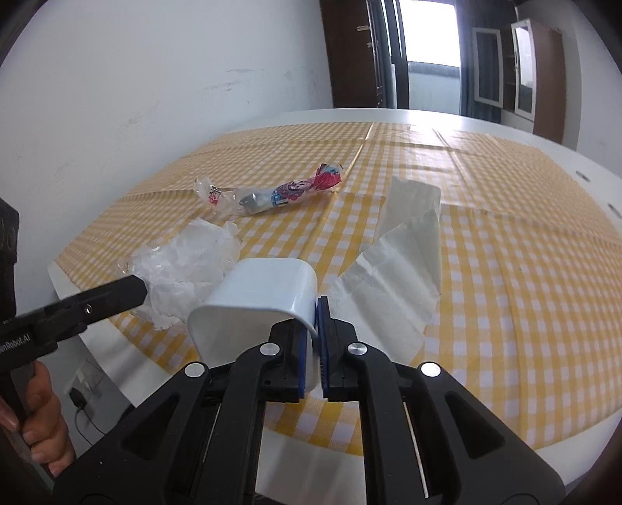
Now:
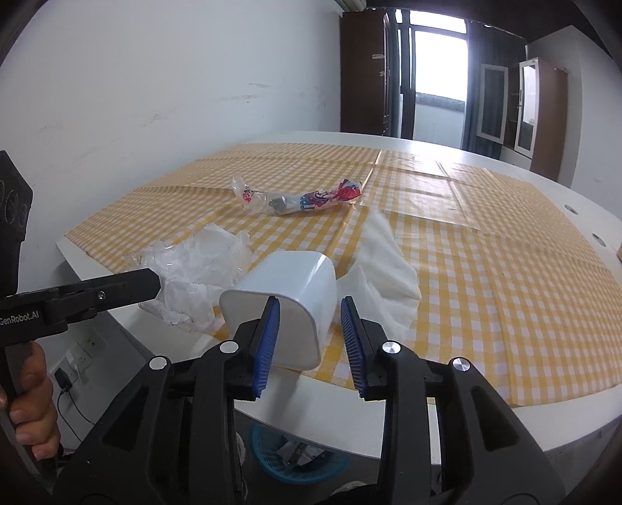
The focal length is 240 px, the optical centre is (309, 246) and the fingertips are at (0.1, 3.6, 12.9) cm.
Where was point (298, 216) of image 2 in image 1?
[272, 213]
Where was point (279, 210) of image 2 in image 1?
[250, 209]
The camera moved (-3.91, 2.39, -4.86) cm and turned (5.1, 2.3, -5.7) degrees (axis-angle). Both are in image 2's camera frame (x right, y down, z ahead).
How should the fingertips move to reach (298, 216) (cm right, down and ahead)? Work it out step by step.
Match in image 1: (272, 213)
Lens distortion: small
Without the rotation = (272, 213) rotated by (-5.1, -2.3, 5.7) degrees = (265, 230)
Disparity in x = 265 - 298 = -33 px
Pixels from centre = 265 - 309 = -44 px
Depth = (focal length * move right - pixels from centre * move ahead) / disparity = (240 * (-3.91) - (-44) * (-4.86)) / (-33) = (-938.4 - 213.84) / (-33) = -1152.24 / (-33) = 34.9 cm
Right of the camera ≈ -1.5 cm
Down from the camera ≈ -4.5 cm
Offset = (right, down, depth) - fingertips = (-1.5, -4.5, 34.9) - (0.1, 3.6, 12.9) = (-1.6, -8.1, 22.0) cm
Between the fingers? no
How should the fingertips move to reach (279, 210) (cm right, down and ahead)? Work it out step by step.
Match in image 1: (250, 209)
Lens distortion: small
Without the rotation = (250, 209) rotated by (-5.1, -2.3, 5.7) degrees = (243, 224)
Disparity in x = 243 - 279 = -36 px
Pixels from centre = 243 - 309 = -66 px
Depth = (focal length * move right - pixels from centre * move ahead) / disparity = (240 * (-3.91) - (-66) * (-4.86)) / (-36) = (-938.4 - 320.76) / (-36) = -1259.16 / (-36) = 35.0 cm
Right of the camera = (x - centre x) * depth / focal length = (279 - 309) * 35.0 / 240 = -4.4 cm
Down from the camera = (y - centre y) * depth / focal length = (210 - 246) * 35.0 / 240 = -5.2 cm
Offset = (right, down, depth) - fingertips = (-4.4, -5.2, 35.0) - (0.1, 3.6, 12.9) = (-4.5, -8.8, 22.1) cm
Between the fingers? no
